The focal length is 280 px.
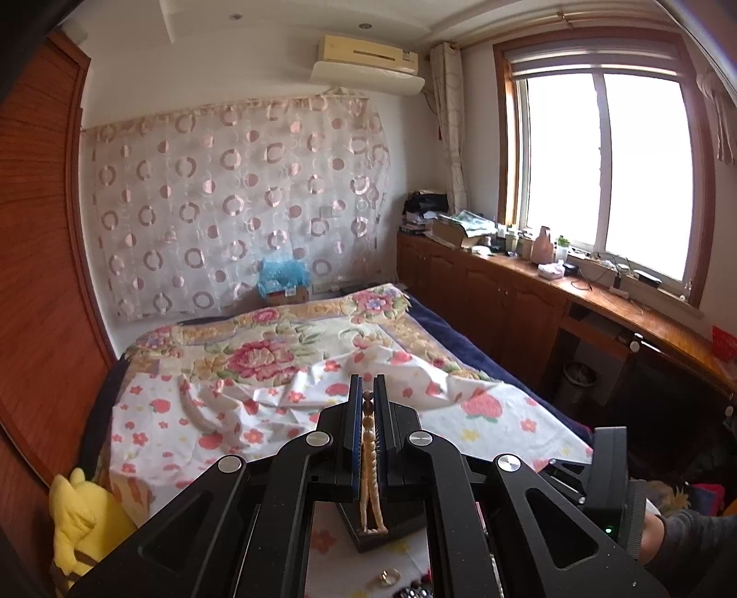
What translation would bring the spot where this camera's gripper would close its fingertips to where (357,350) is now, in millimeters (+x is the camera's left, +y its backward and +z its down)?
(42, -997, 113)

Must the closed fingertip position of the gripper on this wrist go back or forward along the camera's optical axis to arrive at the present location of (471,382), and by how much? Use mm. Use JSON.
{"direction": "forward", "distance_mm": 538}

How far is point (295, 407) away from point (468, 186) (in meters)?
2.012

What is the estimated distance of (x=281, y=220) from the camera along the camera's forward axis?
1.885m

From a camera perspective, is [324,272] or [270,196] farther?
[324,272]

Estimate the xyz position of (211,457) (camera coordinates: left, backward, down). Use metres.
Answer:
(0.413, -0.595, 0.381)

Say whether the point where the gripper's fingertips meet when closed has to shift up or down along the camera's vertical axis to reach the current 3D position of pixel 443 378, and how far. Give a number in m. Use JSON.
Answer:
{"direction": "down", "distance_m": 0.158}

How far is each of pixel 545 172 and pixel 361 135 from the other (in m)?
1.362

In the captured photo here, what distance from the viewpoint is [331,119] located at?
1690 mm

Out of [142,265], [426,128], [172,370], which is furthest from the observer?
[426,128]

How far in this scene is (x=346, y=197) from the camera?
1.984 meters

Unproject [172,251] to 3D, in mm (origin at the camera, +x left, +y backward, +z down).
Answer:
(1344, -1574, -422)

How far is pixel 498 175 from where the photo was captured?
1.715 m

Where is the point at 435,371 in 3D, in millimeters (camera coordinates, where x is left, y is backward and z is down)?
(-202, -827, 177)

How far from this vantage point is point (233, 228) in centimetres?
173.4

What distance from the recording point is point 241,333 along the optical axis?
1.212 m

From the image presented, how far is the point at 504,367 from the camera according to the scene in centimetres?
154.3

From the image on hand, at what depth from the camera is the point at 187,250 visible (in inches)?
64.11

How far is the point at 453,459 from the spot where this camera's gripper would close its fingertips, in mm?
67

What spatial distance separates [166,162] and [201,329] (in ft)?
3.910

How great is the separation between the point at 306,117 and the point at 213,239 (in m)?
1.078

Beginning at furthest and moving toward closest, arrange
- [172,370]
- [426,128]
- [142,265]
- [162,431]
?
[426,128], [142,265], [172,370], [162,431]

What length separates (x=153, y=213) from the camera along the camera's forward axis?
1406 millimetres

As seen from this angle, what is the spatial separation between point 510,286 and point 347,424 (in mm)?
1557

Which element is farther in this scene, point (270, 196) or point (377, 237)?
point (377, 237)

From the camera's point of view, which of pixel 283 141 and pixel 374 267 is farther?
pixel 374 267

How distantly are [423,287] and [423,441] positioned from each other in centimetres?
213.6
